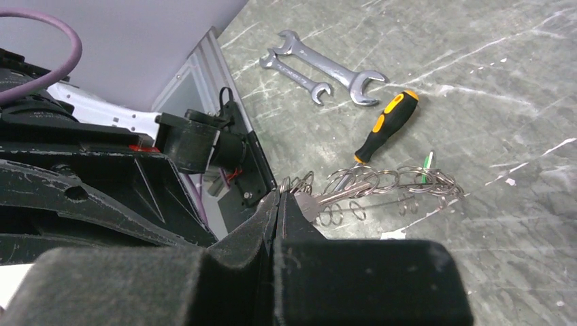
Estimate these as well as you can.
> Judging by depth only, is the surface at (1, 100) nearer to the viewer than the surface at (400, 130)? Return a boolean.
true
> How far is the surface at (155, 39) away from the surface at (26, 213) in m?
I get 0.556 meters.
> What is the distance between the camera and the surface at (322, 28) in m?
The surface at (322, 28) sits about 0.455 meters away.
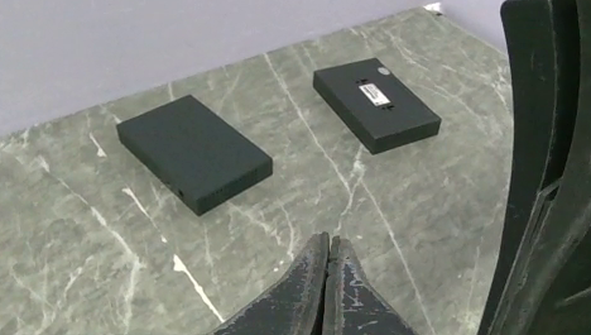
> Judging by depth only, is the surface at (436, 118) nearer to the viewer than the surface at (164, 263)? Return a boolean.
false
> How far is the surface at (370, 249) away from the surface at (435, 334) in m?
I get 0.109 meters.
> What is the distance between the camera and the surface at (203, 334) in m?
The surface at (203, 334) sits about 0.473 meters away.
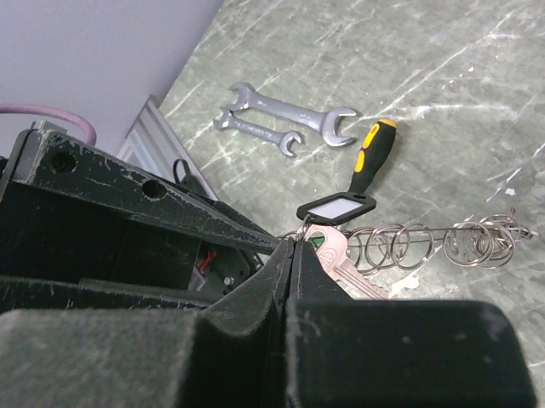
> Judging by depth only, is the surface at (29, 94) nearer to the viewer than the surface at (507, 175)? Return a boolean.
false
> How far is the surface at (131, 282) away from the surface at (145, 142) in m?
I get 0.562 meters.
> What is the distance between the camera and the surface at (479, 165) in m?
The surface at (479, 165) sits about 0.329 meters away.
